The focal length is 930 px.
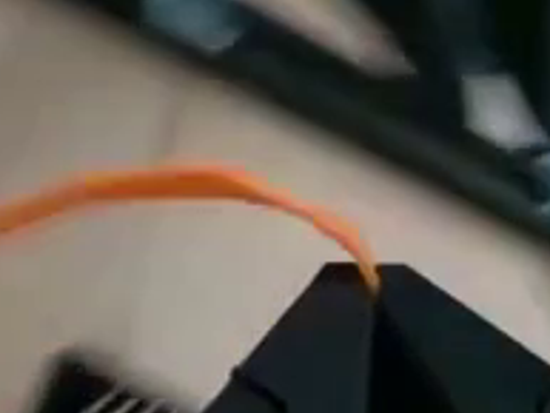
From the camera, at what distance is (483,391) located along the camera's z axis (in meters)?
0.074

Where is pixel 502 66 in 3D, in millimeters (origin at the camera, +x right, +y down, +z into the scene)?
(78, -48, 315)

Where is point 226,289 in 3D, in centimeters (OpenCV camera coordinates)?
(-2.3, 3.8, 43.6)

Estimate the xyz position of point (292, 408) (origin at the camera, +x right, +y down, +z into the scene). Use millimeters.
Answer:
(1, 15, 71)

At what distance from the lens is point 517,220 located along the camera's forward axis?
1.992 ft

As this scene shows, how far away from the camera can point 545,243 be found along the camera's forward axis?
620 millimetres

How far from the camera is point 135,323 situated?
39.3 centimetres

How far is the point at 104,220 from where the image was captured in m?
0.419

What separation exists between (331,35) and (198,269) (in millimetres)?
238

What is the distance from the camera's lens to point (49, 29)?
1.582 feet

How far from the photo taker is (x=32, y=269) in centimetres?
38.1

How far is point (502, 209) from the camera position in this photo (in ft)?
1.976

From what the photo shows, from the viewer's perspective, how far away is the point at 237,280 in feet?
1.456

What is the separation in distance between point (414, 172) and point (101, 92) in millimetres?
212
